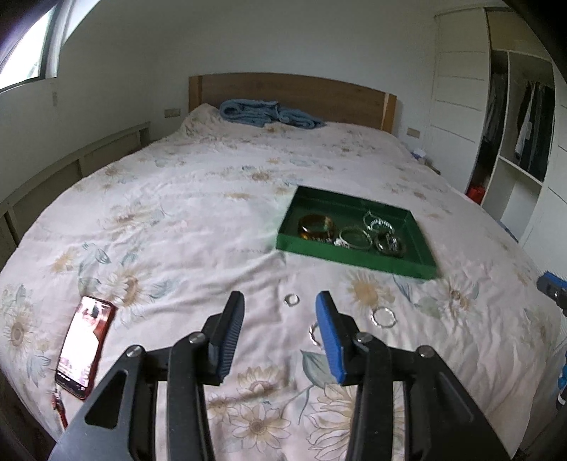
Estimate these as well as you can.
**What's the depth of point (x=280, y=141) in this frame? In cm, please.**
Approx. 113.5 centimeters.

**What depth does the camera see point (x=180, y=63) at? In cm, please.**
Approx. 130.0 centimeters.

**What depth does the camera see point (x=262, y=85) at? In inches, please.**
Approx. 57.6 inches.

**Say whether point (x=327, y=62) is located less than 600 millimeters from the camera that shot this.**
No.

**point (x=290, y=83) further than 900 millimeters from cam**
Yes.

